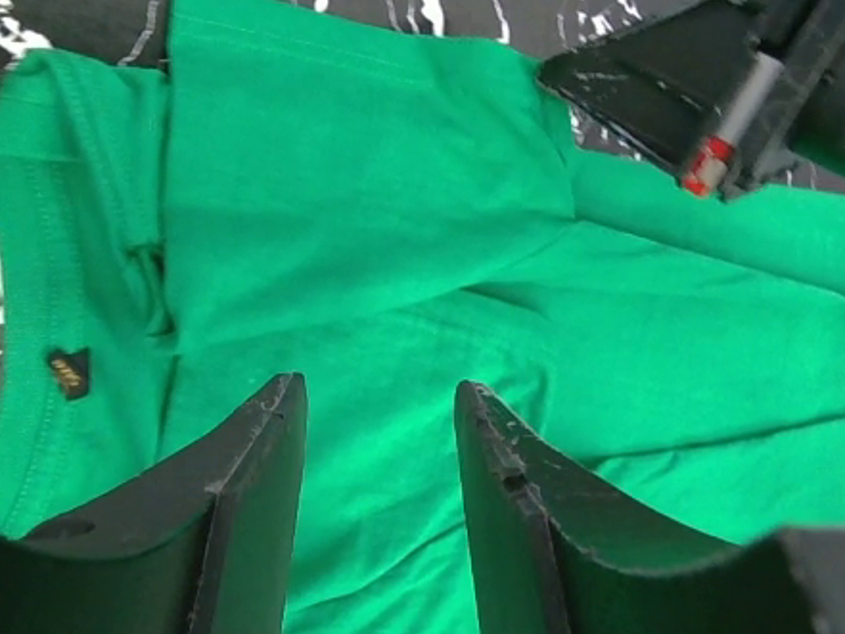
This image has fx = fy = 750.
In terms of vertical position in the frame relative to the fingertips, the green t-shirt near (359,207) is further up.
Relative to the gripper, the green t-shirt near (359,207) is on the left.
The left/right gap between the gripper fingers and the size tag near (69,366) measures 10.8 centimetres left.
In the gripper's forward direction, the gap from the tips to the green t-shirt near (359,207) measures 14.5 centimetres.
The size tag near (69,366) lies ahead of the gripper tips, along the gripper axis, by 6.7 centimetres.
